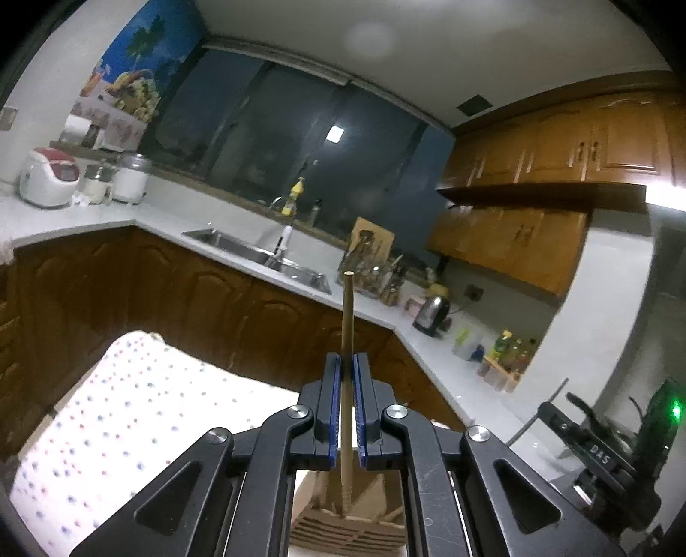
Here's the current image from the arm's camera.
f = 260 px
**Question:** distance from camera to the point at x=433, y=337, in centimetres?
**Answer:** 138.8 centimetres

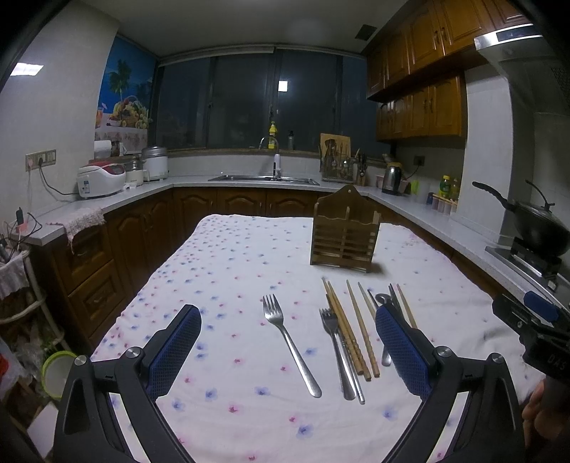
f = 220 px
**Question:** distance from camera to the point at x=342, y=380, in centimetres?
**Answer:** 22.5 centimetres

